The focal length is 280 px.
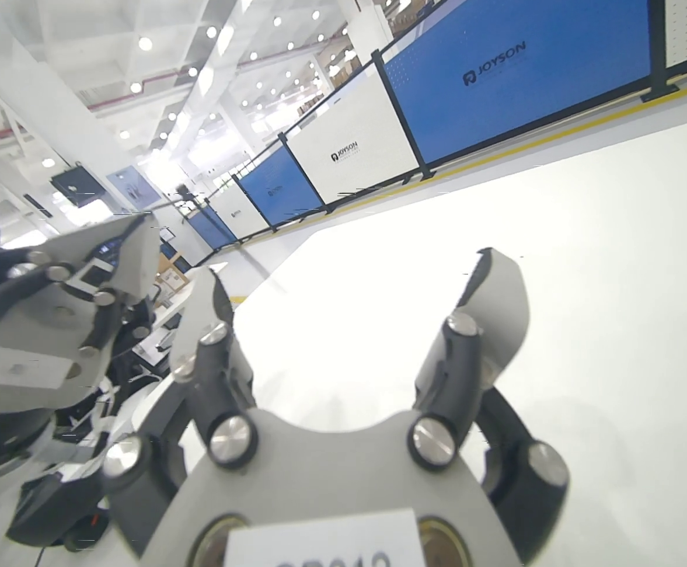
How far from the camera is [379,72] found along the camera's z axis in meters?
1.933

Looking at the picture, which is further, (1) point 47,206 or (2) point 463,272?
(1) point 47,206

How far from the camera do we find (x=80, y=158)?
3.922m

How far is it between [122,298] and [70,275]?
26 mm

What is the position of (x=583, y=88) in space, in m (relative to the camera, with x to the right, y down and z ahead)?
(1.493, -1.215, 1.537)

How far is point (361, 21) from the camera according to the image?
6.009m

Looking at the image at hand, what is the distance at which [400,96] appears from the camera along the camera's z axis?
1.994m

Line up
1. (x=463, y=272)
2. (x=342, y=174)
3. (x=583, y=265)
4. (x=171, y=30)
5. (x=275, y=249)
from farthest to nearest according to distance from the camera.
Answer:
(x=171, y=30) → (x=275, y=249) → (x=342, y=174) → (x=463, y=272) → (x=583, y=265)

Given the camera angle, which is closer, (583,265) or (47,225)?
(583,265)

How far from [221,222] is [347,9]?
6309 mm

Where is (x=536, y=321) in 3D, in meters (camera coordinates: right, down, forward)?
(0.160, 0.030, 0.221)

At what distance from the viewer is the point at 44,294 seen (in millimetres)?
136

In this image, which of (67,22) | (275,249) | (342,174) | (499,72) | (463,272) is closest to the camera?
(463,272)

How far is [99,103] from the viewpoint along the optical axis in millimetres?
5092

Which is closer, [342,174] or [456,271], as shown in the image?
[456,271]

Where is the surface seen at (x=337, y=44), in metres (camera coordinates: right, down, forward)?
(-0.113, -5.842, 5.897)

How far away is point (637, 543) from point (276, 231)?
3906 millimetres

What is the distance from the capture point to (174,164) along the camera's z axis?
19.095 feet

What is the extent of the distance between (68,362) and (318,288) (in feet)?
1.126

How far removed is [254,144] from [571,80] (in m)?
5.931

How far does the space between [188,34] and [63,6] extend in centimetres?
203.0

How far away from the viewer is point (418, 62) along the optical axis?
1788 millimetres

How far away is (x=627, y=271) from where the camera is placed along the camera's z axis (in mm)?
210
